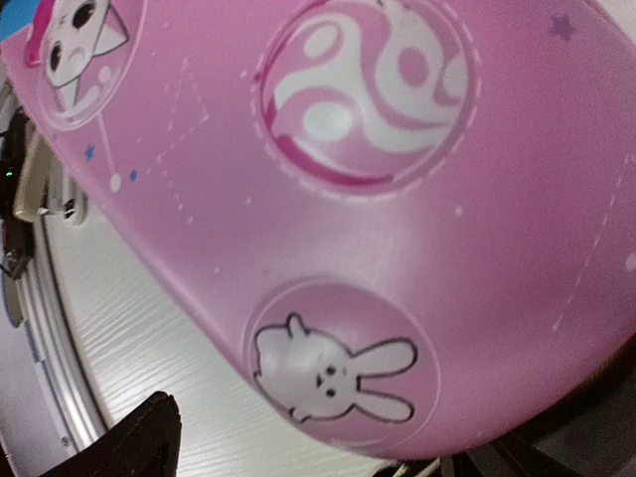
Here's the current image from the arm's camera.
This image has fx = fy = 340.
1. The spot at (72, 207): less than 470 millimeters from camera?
Yes
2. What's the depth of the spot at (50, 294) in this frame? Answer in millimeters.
253 millimeters
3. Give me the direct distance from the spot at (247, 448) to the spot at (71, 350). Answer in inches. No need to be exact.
8 inches
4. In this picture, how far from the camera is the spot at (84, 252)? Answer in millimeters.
234 millimeters
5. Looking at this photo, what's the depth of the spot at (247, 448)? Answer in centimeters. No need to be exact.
17 centimeters
